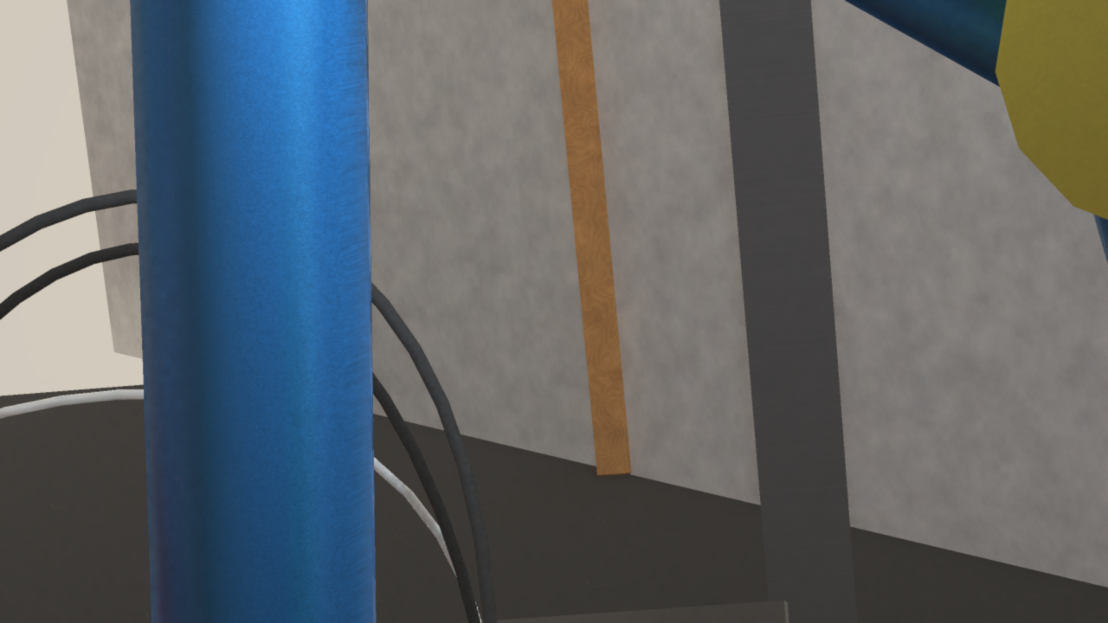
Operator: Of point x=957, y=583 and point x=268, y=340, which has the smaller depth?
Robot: Point x=268, y=340.
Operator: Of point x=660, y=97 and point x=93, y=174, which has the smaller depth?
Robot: Point x=660, y=97.
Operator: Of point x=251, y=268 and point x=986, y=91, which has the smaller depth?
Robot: Point x=251, y=268.
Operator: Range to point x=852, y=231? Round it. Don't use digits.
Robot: Three hundred eighty-five centimetres.
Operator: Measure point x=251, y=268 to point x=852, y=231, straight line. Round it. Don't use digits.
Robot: Three hundred eight centimetres.
